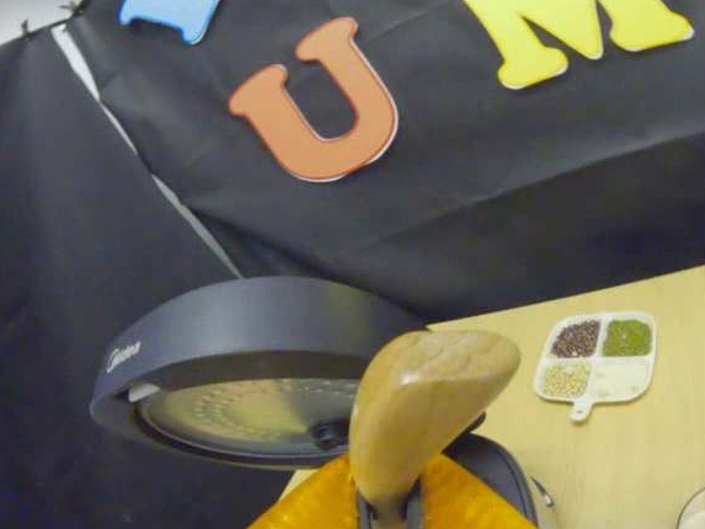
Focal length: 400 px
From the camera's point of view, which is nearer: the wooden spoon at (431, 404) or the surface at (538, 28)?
The wooden spoon at (431, 404) is nearer.
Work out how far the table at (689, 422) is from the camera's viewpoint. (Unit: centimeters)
28.7cm.
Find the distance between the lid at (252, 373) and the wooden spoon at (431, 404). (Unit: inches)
~3.1in
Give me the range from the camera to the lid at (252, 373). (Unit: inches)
5.4in or so.
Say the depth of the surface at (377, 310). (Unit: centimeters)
Looks like 15.8cm.
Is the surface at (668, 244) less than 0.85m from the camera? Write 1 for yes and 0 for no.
1
